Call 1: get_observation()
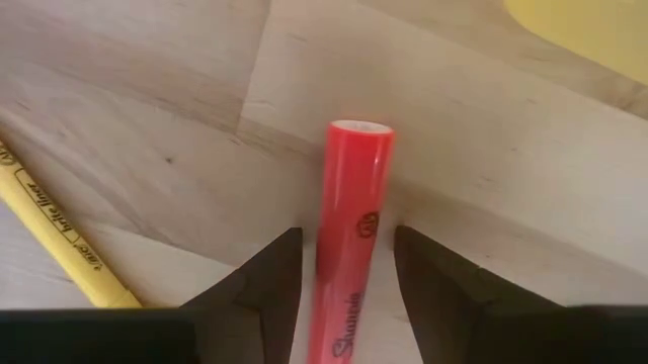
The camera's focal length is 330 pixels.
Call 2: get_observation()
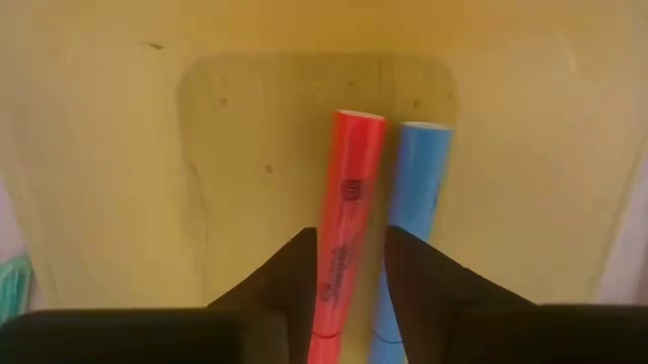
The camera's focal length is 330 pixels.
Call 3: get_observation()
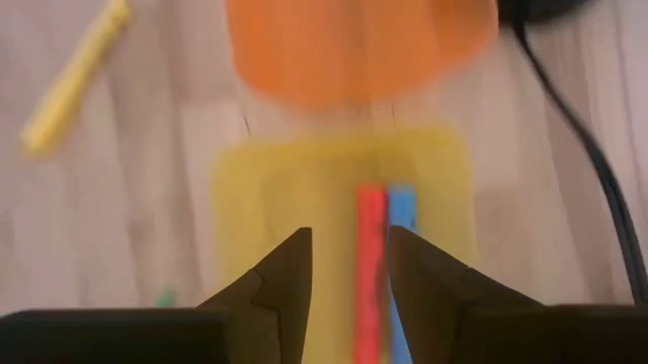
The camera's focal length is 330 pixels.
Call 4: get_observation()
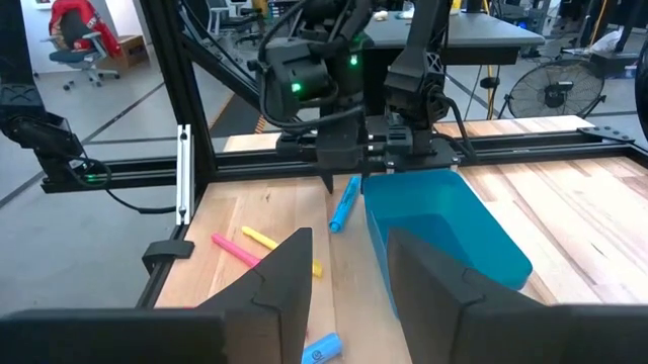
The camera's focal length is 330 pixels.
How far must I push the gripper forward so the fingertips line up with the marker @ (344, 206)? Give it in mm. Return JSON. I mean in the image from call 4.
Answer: {"value_mm": 328}
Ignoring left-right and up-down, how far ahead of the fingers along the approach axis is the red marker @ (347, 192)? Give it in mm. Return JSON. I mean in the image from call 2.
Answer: {"value_mm": 13}
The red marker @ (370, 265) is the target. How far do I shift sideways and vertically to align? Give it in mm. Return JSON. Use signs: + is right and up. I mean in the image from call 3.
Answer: {"right_mm": 20, "up_mm": -65}
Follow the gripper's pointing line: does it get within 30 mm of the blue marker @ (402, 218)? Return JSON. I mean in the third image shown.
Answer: {"value": false}
